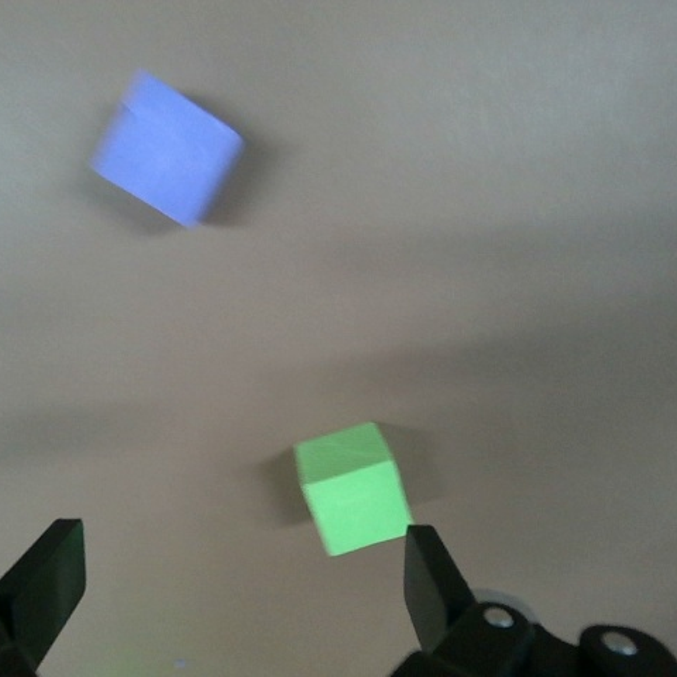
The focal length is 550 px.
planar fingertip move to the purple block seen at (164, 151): left 5.2 centimeters and up 15.4 centimeters
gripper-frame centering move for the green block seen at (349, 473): right 5.5 centimeters and down 3.8 centimeters
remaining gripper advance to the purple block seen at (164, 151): 14.2 centimeters
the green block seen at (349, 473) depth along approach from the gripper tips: 18.7 centimeters
